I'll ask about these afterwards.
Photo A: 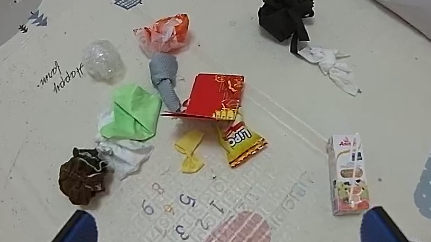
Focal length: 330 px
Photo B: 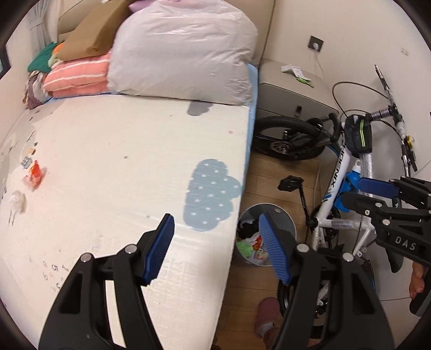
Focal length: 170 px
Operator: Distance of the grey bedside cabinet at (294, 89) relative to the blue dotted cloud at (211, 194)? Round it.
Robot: approximately 66 cm
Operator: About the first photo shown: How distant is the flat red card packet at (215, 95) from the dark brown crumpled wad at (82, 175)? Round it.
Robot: approximately 25 cm
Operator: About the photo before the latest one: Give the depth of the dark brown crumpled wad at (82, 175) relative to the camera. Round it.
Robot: approximately 44 cm
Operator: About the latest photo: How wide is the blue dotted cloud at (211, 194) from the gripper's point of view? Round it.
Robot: approximately 10 cm
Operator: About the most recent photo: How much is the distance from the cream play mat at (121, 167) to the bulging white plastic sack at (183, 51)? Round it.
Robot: approximately 34 cm
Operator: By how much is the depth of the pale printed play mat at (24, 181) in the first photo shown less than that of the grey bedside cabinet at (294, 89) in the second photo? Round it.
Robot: 15 cm
